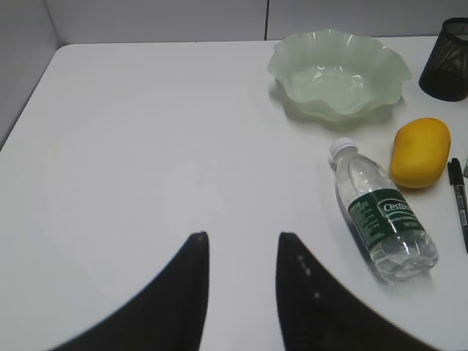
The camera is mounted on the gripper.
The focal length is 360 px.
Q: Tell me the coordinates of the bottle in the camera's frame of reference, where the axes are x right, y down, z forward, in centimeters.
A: (15.7, 7.9, 34.6)
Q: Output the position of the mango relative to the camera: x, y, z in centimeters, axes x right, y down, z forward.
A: (22.6, -2.3, 43.8)
